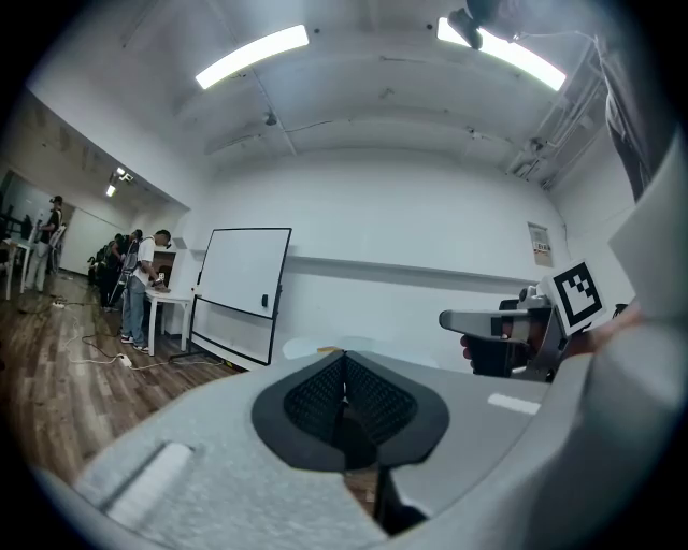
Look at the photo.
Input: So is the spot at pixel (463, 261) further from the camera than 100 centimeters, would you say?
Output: yes
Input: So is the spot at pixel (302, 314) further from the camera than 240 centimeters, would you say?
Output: no
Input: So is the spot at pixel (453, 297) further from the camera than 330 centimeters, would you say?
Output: no
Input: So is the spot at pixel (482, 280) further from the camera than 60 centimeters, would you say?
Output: yes
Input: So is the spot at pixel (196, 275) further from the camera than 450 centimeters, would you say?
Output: no
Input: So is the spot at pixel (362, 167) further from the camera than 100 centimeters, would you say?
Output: yes
